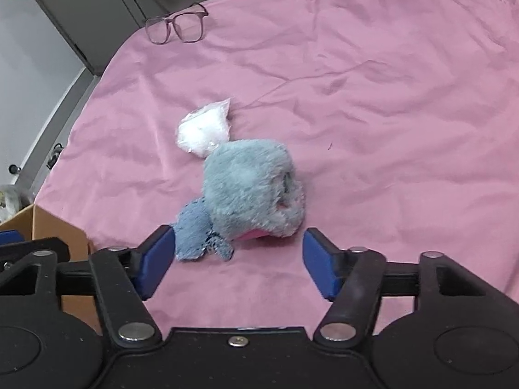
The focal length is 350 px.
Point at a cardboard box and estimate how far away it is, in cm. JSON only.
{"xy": [35, 223], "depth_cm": 28.5}
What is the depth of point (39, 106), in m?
1.405
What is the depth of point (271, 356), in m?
0.052
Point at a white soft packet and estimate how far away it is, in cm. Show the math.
Position in the image: (204, 130)
Opposite edges: (180, 147), (227, 113)
Span in the image = √((227 − 180)² + (147 − 113)²) = 58 px
Physical span ≈ 6.4 cm
Depth = focal length × physical span / span in the image = 350 × 6.4 / 58 = 38.6 cm
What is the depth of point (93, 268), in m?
0.080
